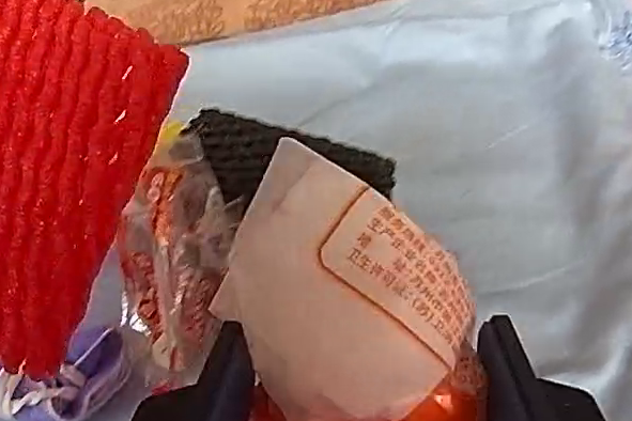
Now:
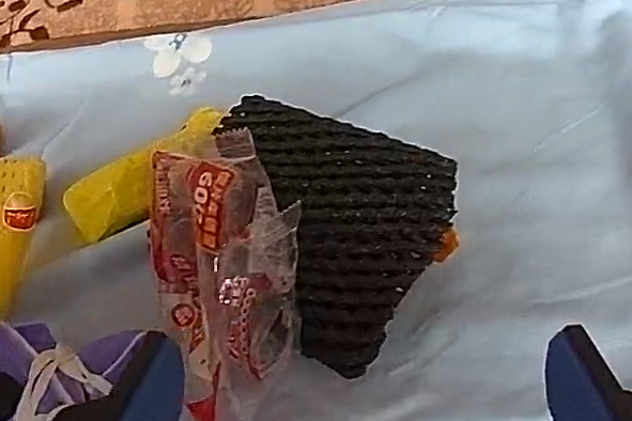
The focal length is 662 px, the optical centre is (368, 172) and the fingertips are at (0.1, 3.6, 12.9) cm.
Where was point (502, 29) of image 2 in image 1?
[455, 40]
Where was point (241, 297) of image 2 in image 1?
[195, 289]
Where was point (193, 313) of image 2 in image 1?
[154, 307]
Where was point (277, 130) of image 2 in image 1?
[231, 139]
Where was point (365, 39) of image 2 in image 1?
[326, 54]
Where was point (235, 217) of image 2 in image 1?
[185, 214]
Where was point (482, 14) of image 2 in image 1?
[438, 27]
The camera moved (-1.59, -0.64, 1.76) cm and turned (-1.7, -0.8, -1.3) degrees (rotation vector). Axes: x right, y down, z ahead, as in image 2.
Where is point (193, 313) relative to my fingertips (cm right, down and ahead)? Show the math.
Same point in image 1: (154, 307)
Lens distortion: noticeable, but triangulation still works here
With the camera's turn undone = (154, 307) rotated by (1.7, 0.8, 1.3) degrees = (163, 281)
Parallax in y = 281 - 313 = -32 px
Pixels from centre = 281 - 172 = 109 px
Depth = (focal length * move down - pixels from centre * move ahead) / parallax = (662 * (-0.64) - 109 * 1.76) / (-32) = (-423.68 - 191.84) / (-32) = -615.52 / (-32) = 19.2 cm
Right of the camera ≈ -5.3 cm
Down from the camera ≈ 4.3 cm
Offset = (right, down, depth) - fingertips = (-5.3, 4.3, 19.2) - (0.1, 3.6, 12.9) = (-5.4, 0.7, 6.3) cm
Between the fingers? no
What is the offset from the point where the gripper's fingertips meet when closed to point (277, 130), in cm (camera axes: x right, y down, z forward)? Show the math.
Same point in image 1: (231, 139)
Lens distortion: small
With the camera's turn undone = (231, 139) rotated by (1.7, 0.8, 1.3) degrees = (241, 116)
Parallax in x = 241 - 277 = -36 px
Pixels from centre = 241 - 368 = -127 px
Depth = (focal length * move right - pixels from centre * move ahead) / parallax = (662 * (-1.59) - (-127) * 1.76) / (-36) = (-1052.58 - (-223.52)) / (-36) = -829.06 / (-36) = 23.0 cm
Right of the camera = (x - centre x) * depth / focal length = (277 - 368) * 23.0 / 662 = -3.2 cm
Down from the camera = (y - centre y) * depth / focal length = (130 - 172) * 23.0 / 662 = -1.5 cm
Offset = (right, down, depth) - fingertips = (-3.2, -1.5, 23.0) - (0.1, 3.6, 12.9) = (-3.3, -5.1, 10.1) cm
Between the fingers? no
